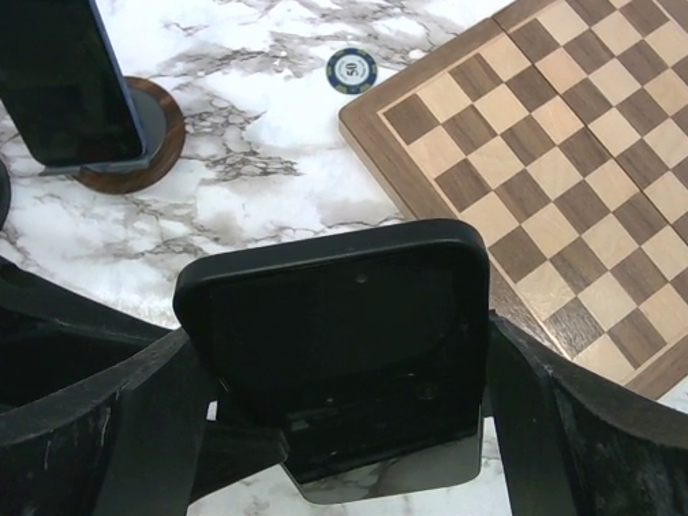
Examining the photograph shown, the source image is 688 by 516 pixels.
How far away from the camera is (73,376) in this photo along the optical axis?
154 millimetres

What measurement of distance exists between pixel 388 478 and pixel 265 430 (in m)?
0.070

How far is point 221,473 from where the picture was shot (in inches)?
6.03

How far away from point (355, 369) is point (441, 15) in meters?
0.379

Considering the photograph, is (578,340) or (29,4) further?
(578,340)

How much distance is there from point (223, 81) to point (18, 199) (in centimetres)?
17.3

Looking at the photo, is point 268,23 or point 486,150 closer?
point 486,150

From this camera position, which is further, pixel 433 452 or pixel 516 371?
pixel 433 452

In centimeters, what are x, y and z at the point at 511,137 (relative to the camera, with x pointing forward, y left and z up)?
(38.1, -12.1, 8.7)

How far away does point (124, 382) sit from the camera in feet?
0.330

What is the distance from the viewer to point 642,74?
0.393 metres

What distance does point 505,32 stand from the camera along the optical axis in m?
0.402

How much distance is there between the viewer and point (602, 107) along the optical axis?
38.6cm

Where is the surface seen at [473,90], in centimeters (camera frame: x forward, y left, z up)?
(39.0, -9.5, 12.3)

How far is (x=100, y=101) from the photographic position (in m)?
0.326

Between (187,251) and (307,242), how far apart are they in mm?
294

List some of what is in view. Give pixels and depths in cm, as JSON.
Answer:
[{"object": "phone", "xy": [48, 45], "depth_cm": 30.1}, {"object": "black stand", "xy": [335, 326], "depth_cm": 12.7}]

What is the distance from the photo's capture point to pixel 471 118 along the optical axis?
38.5 cm
